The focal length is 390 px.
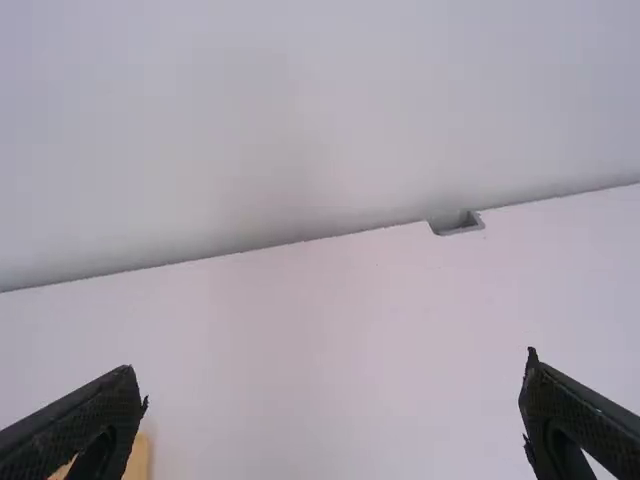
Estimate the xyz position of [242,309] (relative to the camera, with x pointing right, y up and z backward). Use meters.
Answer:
(-0.090, -0.069, -0.408)

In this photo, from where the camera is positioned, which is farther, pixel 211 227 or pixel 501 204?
pixel 501 204

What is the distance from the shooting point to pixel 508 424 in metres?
0.320

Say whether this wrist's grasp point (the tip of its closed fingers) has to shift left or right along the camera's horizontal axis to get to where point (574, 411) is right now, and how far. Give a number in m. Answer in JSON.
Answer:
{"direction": "right", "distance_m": 0.047}

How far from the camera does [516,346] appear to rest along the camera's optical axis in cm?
36.9

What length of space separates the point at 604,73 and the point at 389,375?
40.2 cm

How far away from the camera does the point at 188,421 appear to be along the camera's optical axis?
32.9 cm

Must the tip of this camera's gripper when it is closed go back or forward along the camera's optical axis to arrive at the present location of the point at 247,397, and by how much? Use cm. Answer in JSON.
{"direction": "forward", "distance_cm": 24.8}

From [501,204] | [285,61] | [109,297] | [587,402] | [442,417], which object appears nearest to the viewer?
[587,402]

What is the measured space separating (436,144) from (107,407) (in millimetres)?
430

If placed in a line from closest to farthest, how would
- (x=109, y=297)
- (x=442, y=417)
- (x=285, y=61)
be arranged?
1. (x=442, y=417)
2. (x=285, y=61)
3. (x=109, y=297)

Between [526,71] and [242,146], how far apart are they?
1.007ft

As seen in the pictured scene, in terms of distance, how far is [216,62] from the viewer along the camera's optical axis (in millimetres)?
338

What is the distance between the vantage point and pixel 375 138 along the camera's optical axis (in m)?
0.426

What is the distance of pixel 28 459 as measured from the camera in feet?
0.200

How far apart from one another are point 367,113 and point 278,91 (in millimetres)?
94

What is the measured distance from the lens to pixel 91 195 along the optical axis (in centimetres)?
40.0

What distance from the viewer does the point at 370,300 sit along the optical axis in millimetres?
412

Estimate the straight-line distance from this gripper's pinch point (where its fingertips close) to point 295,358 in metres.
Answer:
0.285

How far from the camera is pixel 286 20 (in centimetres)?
32.7

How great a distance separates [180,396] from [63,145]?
255 millimetres

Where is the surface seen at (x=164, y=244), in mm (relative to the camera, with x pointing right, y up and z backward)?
(-196, -1, -464)

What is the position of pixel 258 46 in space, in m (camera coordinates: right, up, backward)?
(-0.061, 0.171, -0.337)

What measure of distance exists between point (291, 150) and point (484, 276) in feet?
0.825

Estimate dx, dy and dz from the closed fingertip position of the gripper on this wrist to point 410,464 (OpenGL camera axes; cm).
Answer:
(6.3, -13.8, -20.7)

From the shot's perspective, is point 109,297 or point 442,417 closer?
point 442,417

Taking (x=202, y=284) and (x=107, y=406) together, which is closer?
(x=107, y=406)
